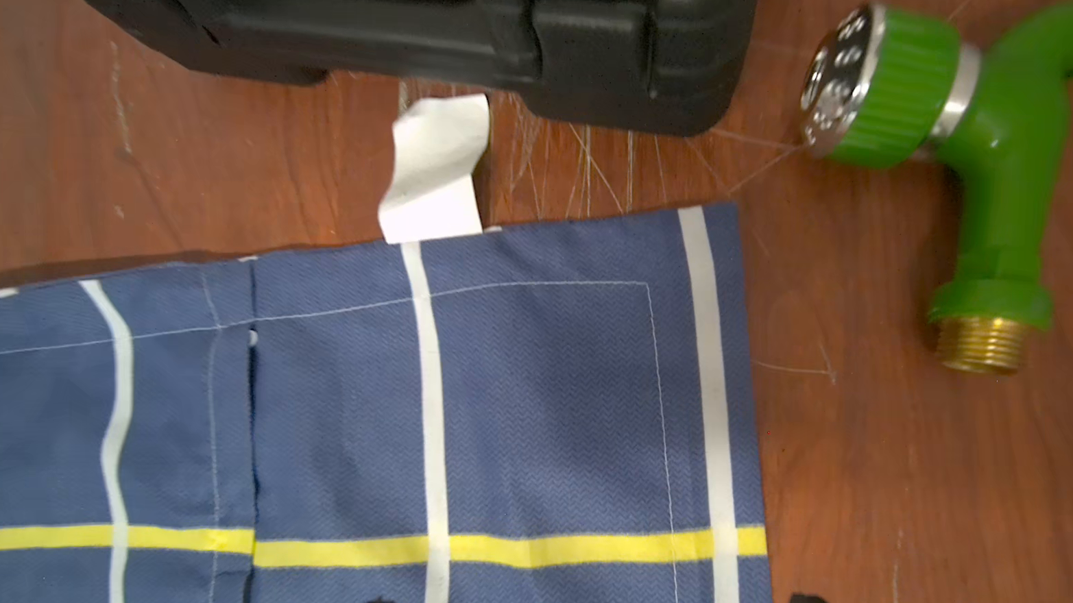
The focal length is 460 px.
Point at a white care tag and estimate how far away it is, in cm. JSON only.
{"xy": [435, 167], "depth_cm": 18.5}
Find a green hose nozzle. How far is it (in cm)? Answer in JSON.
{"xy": [955, 119], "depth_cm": 13.6}
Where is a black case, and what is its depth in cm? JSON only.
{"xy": [422, 10], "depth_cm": 14.7}
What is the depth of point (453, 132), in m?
0.18
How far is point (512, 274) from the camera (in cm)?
17.6
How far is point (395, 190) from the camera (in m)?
0.19
